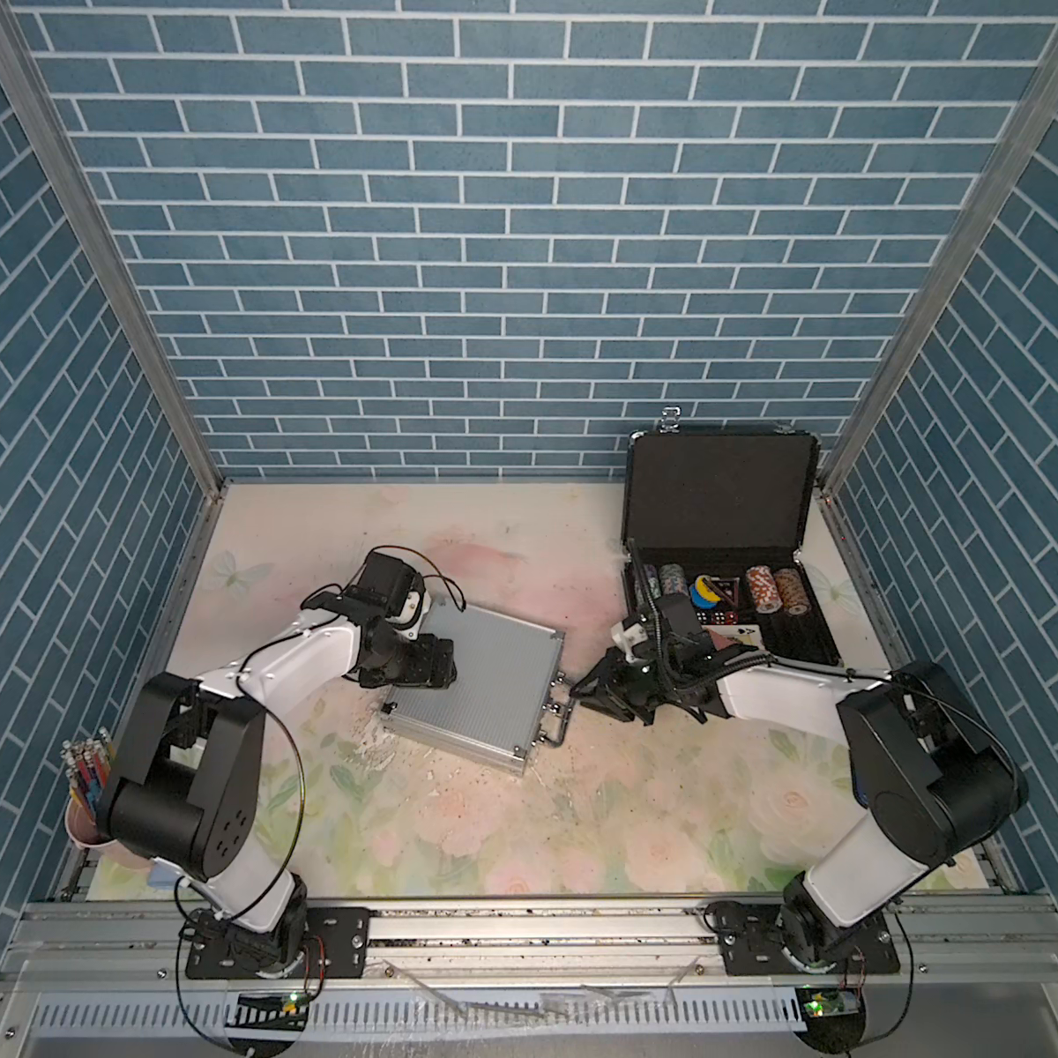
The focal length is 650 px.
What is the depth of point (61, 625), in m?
0.84
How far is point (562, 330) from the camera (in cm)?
102.3
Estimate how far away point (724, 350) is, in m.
1.06
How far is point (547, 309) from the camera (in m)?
1.00
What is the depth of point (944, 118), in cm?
80.5
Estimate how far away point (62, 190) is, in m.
0.83
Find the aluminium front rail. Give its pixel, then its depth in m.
(52, 950), 0.761 m
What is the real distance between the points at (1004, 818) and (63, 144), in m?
1.19
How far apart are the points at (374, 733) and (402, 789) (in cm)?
9.1
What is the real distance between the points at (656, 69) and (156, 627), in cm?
107.5
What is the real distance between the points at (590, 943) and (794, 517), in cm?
70.2
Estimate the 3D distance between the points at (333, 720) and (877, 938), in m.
0.73
